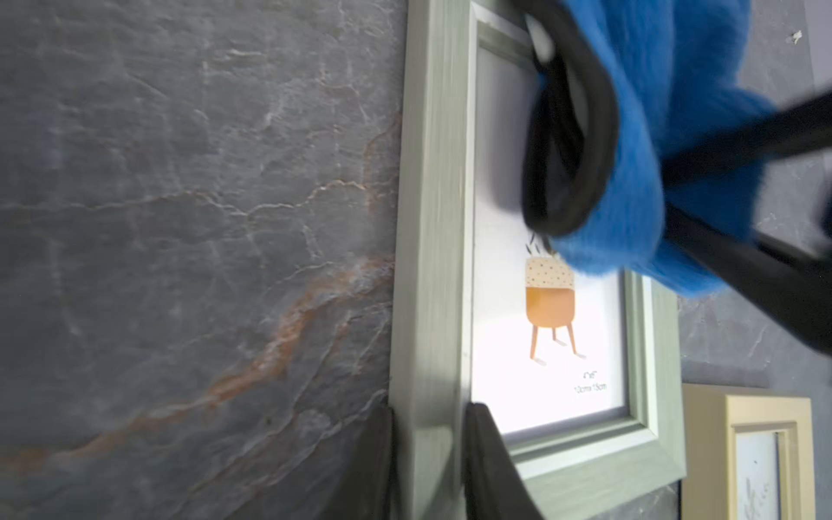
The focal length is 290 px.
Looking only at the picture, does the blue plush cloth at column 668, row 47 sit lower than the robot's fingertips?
No.
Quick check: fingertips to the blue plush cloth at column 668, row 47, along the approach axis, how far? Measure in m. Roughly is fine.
Moving straight along its axis, the tool tip reaches the level of the blue plush cloth at column 668, row 47 after 0.04 metres.
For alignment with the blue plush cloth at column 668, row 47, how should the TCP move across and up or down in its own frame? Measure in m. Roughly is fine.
Aiming the tool tip at the blue plush cloth at column 668, row 47 without moving forward requires 0.08 metres to the right and 0.10 metres up.
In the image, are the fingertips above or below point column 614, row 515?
In the image, the fingertips are above point column 614, row 515.
